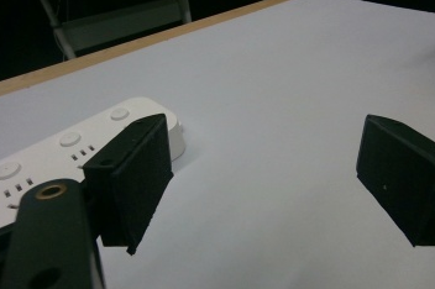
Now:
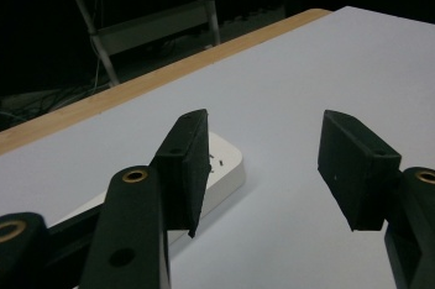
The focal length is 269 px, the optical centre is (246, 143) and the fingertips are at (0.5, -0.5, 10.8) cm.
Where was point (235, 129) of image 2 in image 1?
[180, 100]
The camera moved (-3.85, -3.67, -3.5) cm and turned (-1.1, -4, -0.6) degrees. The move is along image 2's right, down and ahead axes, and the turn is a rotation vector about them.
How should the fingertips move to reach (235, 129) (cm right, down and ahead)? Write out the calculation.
In image 1: (180, 100)
Lens distortion: small
Without the rotation = (180, 100) rotated by (1.1, 4, 0.6) degrees = (200, 95)
Shift in x = 200 - 235 = -35 px
Pixels from centre = 200 - 246 = -46 px
Depth = (focal length · move right - pixels from centre · move ahead) / shift = (269 · (-3.85) - (-46) · (-3.5)) / (-35) = (-1035.65 - 161) / (-35) = -1196.65 / (-35) = 34.2 cm
Right of the camera = (x - centre x) · depth / focal length = (235 - 246) · 34.2 / 269 = -1.4 cm
Down from the camera = (y - centre y) · depth / focal length = (129 - 143) · 34.2 / 269 = -1.8 cm
Offset = (right, down, depth) - fingertips = (-1.4, -1.8, 34.2) - (0.5, -0.5, 10.8) = (-1.9, -1.3, 23.4) cm
Between the fingers? no
